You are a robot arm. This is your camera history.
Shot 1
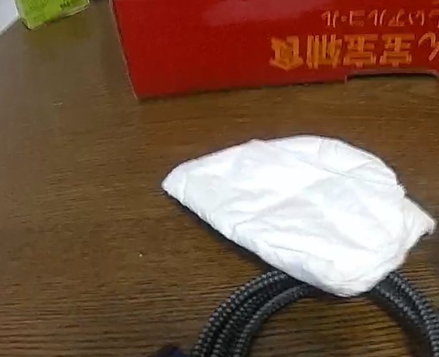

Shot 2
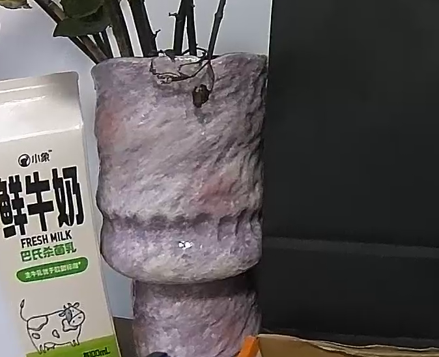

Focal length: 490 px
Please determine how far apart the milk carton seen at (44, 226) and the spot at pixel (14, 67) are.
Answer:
~10.1 inches.
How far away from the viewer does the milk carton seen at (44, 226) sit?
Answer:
~12.2 inches.
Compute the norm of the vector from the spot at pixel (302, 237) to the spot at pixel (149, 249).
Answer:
~3.9 inches.
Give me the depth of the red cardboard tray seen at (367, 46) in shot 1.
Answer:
~10.6 inches.
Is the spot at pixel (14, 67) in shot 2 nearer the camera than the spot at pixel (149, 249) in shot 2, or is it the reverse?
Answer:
The spot at pixel (149, 249) in shot 2.
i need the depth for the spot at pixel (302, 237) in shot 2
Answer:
~11.5 inches.
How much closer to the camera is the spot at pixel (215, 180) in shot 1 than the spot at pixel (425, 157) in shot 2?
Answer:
2.2 inches.
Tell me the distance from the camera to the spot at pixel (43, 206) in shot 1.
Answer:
~9.5 inches.
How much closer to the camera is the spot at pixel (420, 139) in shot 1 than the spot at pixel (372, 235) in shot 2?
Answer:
1.6 inches.
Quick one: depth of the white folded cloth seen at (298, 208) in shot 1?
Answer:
~6.8 inches.
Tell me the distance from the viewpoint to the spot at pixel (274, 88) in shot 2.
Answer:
~11.2 inches.
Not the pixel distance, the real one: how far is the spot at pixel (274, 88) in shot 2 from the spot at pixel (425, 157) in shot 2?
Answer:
~3.8 inches.
